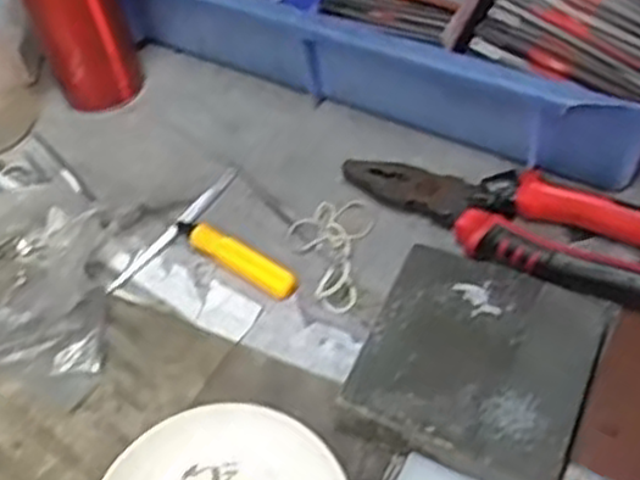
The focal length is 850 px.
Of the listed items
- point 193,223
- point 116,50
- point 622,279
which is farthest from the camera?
point 116,50

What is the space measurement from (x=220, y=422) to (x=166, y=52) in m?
0.30

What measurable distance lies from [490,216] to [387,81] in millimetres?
105

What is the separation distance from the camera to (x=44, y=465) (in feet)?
1.40

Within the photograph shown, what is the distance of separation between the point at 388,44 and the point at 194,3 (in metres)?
0.14

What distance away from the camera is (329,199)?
0.52m

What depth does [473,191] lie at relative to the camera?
0.49 metres

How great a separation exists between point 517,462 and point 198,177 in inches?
10.42

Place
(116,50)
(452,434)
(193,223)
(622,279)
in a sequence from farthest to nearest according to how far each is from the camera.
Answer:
1. (116,50)
2. (193,223)
3. (622,279)
4. (452,434)

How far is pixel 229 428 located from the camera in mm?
412

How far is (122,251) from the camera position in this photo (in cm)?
50.3

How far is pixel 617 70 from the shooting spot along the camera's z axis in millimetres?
498

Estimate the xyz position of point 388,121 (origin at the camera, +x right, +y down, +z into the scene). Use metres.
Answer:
(0.044, -0.077, 0.543)

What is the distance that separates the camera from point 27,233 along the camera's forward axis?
51.3 centimetres

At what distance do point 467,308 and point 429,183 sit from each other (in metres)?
0.09

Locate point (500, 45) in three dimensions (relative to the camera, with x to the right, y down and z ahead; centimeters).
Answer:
(10.7, -11.5, 49.6)

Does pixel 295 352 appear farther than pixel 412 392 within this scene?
Yes

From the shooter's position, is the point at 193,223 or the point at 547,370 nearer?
the point at 547,370

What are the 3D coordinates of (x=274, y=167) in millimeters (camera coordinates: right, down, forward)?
(-29, -47, 538)

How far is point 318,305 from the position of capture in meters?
0.47

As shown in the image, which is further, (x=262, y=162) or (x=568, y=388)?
(x=262, y=162)

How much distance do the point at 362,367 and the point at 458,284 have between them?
0.224 ft

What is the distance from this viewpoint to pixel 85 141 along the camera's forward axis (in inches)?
22.36
